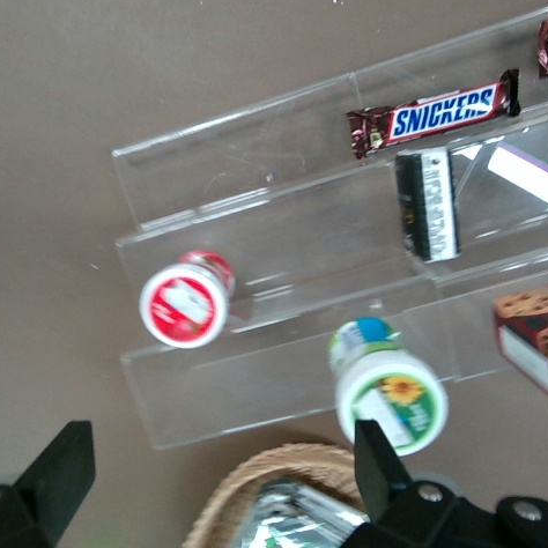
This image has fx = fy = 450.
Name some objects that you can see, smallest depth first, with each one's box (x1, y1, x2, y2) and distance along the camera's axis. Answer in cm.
1. white sunflower-label container: [329, 318, 449, 457], 23.1 cm
2. white red-lid container: [140, 251, 235, 348], 29.2 cm
3. black small box: [395, 148, 460, 261], 29.4 cm
4. Snickers bar: [346, 69, 520, 160], 38.6 cm
5. silver foil packet: [230, 479, 368, 548], 41.6 cm
6. woven wicker basket: [183, 444, 364, 548], 45.6 cm

